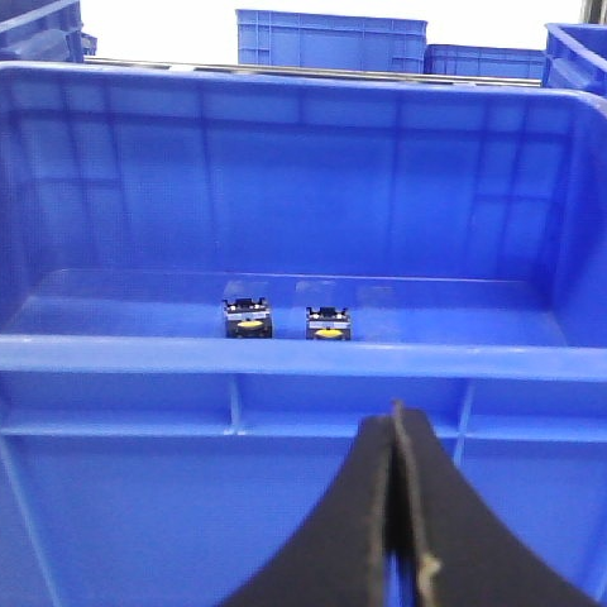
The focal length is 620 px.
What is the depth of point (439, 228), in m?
0.50
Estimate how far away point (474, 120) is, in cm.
45.4
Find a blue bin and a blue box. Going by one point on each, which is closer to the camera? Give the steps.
Blue bin: pixel (275, 38), depth ≈ 138.7 cm
Blue box: pixel (452, 60), depth ≈ 169.6 cm
Depths: 138.7 < 169.6
Closer to the camera: blue bin
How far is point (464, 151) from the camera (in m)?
0.47
